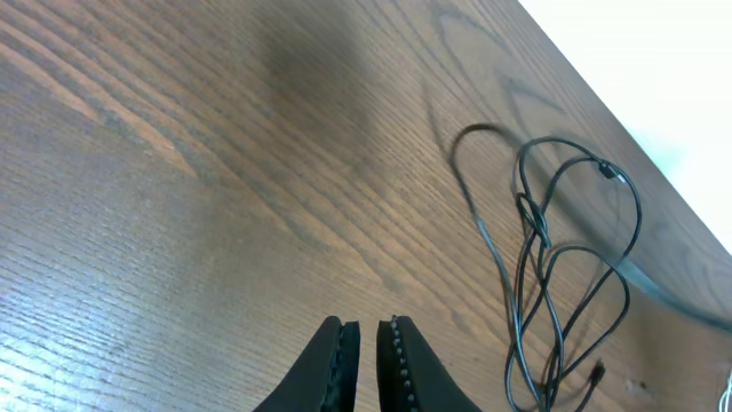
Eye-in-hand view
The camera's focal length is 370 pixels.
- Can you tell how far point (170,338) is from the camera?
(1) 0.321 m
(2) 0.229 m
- 2
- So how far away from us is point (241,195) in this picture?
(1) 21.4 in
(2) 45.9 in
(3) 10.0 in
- 3
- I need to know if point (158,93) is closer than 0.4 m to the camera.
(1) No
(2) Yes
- 2
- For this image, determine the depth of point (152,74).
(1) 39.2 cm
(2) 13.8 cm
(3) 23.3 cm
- 3
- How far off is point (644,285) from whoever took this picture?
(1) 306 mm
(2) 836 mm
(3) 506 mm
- 3
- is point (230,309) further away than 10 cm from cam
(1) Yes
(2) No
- 1
